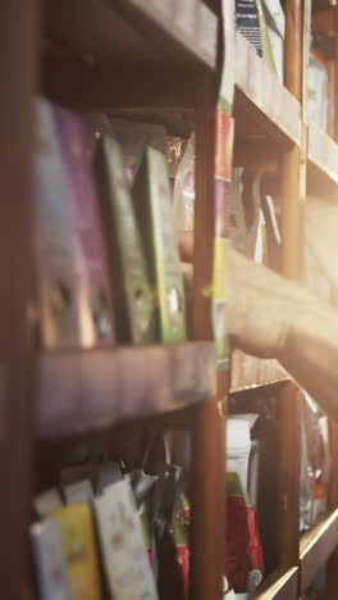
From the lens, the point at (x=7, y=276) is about 33.2 inches away.
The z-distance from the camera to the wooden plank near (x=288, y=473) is 67.1 inches.
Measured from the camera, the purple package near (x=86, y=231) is 38.6 inches away.
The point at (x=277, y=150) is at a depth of 65.7 inches.
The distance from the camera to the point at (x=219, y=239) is 46.6 inches.
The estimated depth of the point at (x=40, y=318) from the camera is 36.0 inches.
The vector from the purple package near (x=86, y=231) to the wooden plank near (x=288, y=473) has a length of 32.2 inches.
